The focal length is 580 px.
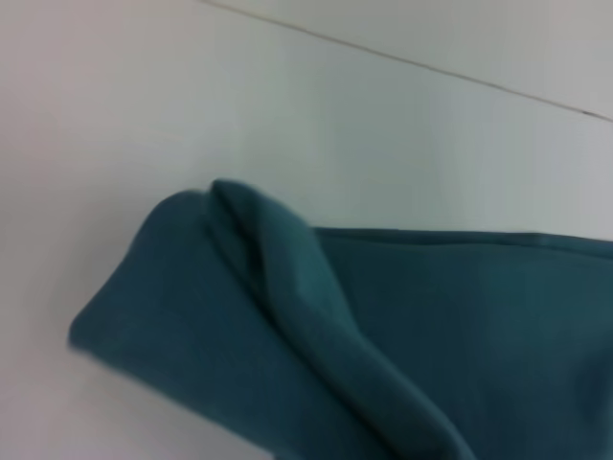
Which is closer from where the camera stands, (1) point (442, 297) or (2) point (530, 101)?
(1) point (442, 297)

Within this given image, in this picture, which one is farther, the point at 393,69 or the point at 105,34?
the point at 393,69

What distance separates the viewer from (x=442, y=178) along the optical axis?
1.333 feet

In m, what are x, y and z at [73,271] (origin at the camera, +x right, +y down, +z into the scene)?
(-0.107, 0.018, 0.277)

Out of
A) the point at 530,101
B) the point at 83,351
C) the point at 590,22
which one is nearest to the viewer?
the point at 83,351

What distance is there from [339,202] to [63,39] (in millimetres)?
177

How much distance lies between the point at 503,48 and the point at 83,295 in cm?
38.8

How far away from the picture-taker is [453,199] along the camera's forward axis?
40.4 centimetres

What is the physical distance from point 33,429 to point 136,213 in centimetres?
11.0

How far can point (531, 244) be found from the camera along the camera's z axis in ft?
1.393

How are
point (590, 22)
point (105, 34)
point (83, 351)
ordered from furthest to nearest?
point (590, 22) → point (105, 34) → point (83, 351)

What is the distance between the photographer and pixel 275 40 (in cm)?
37.7

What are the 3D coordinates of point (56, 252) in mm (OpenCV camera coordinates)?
(-114, 9, 276)

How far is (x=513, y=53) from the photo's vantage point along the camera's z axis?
19.32 inches

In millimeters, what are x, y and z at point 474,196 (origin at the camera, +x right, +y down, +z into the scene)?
(123, -26, 415)

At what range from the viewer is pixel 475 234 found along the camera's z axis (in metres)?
0.403

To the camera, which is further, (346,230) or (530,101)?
(530,101)

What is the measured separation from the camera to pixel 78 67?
0.310m

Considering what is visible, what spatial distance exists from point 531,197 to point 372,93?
0.484 ft

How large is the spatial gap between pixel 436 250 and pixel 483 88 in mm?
155

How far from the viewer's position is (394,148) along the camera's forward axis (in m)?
0.395

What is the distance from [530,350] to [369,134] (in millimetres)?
178

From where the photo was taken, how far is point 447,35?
18.05 inches
